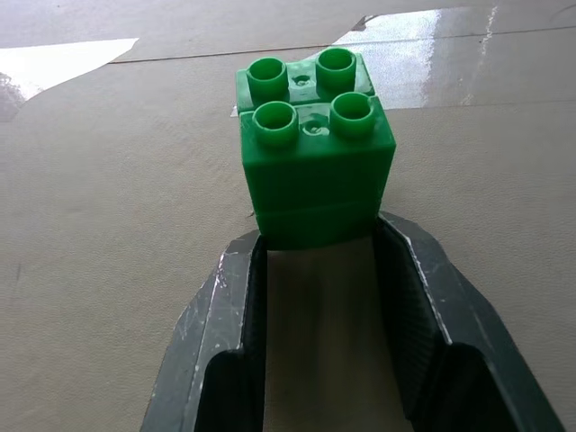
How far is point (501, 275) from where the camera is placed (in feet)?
0.279

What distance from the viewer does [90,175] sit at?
0.130 m

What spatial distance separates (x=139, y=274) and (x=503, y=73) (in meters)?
0.144

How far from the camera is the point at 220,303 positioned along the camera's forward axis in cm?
7.5

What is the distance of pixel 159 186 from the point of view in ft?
0.396

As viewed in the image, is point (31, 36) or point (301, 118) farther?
point (31, 36)

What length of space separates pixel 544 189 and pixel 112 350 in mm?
125

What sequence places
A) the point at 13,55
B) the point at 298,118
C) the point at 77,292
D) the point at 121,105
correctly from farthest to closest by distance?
the point at 13,55 > the point at 121,105 > the point at 77,292 > the point at 298,118

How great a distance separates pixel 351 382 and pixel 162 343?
46 millimetres

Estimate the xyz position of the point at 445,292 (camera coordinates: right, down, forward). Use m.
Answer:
(0.034, 0.016, 0.075)

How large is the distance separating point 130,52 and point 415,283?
0.177 m

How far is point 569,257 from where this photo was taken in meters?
0.087

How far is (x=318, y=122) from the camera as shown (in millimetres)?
82

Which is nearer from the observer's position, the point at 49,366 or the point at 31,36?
the point at 49,366

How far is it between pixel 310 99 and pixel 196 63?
0.321 feet

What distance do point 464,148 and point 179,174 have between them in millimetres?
95

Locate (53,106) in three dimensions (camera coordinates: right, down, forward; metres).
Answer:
(-0.109, -0.052, 0.161)

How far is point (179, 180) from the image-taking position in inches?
4.77

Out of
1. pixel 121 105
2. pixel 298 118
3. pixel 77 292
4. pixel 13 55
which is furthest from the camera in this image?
pixel 13 55

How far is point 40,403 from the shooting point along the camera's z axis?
0.277ft

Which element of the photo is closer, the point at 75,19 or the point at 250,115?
the point at 250,115

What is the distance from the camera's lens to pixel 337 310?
0.288ft

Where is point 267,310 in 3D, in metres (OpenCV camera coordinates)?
(-0.005, 0.024, 0.091)
